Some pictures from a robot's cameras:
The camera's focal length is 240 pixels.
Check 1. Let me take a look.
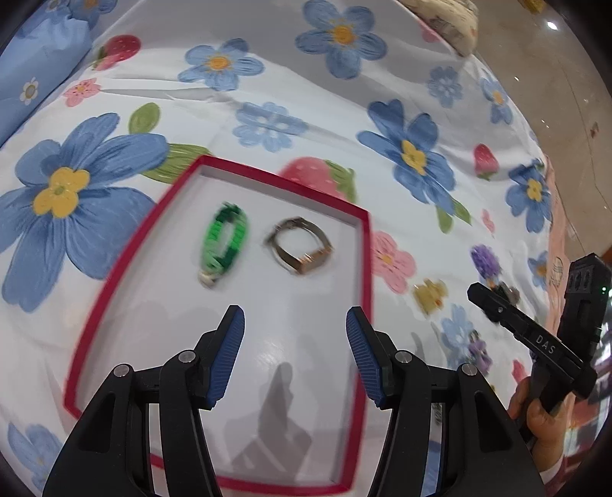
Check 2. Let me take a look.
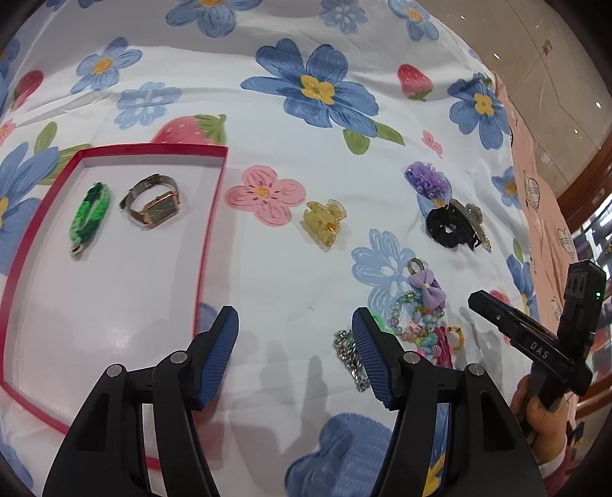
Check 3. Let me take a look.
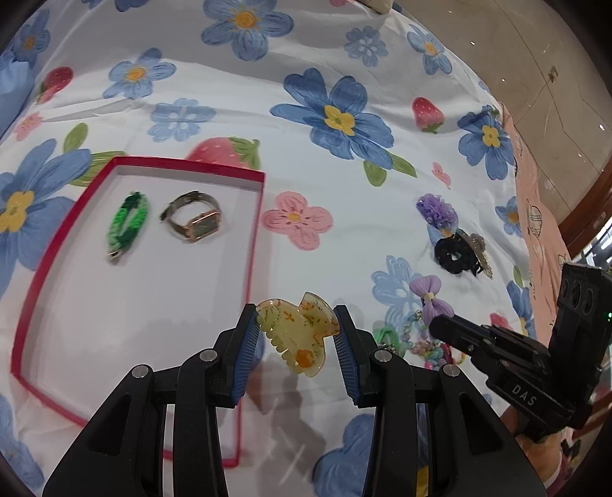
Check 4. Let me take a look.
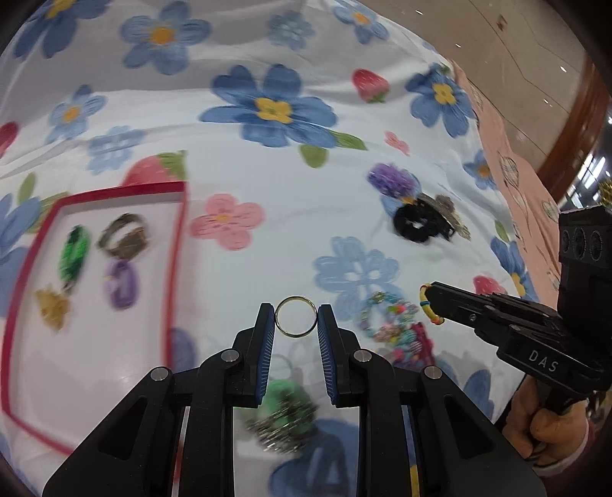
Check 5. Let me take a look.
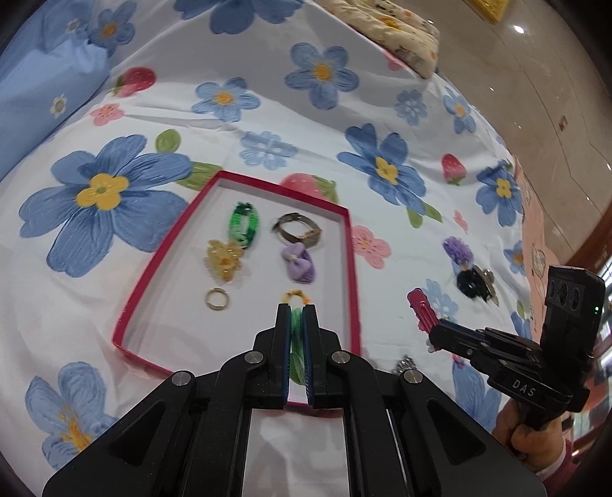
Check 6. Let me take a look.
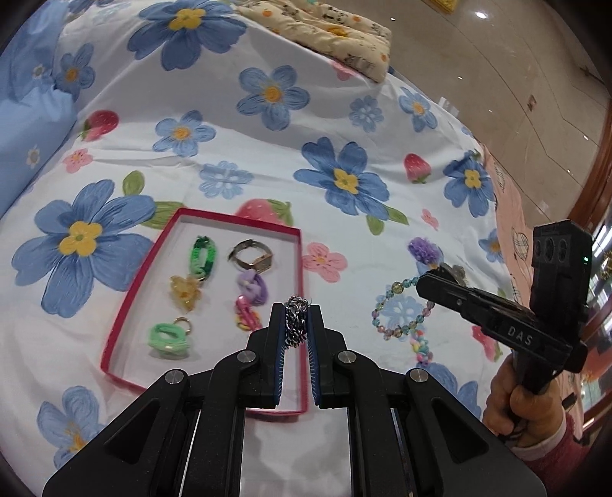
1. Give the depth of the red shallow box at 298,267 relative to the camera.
34.8 centimetres
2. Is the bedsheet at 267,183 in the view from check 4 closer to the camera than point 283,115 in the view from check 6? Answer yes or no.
yes
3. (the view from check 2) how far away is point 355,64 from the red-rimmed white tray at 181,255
52.7 centimetres
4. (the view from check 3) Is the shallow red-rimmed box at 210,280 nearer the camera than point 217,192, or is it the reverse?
the shallow red-rimmed box at 210,280
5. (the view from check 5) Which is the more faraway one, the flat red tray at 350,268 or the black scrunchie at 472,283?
the black scrunchie
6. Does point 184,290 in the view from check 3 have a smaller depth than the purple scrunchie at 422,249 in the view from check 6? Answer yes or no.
yes
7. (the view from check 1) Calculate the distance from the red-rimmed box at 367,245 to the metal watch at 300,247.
7.2 centimetres
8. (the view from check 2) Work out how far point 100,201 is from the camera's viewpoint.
17.8 centimetres
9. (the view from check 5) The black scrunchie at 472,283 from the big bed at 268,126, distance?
54.8 centimetres
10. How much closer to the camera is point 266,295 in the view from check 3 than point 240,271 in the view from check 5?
5.0 centimetres
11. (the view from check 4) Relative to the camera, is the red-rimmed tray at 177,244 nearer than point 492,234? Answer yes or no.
yes
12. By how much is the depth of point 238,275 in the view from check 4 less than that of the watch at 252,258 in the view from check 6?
14.1 centimetres
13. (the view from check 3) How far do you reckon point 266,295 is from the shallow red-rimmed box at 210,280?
5.3 centimetres
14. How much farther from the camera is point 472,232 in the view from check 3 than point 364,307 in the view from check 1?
23.5 centimetres
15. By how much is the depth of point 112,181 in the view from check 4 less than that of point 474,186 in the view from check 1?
23.9 centimetres
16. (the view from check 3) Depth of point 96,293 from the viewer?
15.7 centimetres
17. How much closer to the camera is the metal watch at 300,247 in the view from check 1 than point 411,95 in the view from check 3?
21.5 centimetres
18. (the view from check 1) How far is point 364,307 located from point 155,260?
19.4 centimetres
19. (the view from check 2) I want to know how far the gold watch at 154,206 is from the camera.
18.0 centimetres
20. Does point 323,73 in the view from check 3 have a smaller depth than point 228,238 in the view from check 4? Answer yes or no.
no
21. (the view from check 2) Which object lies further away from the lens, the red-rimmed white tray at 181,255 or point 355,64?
point 355,64
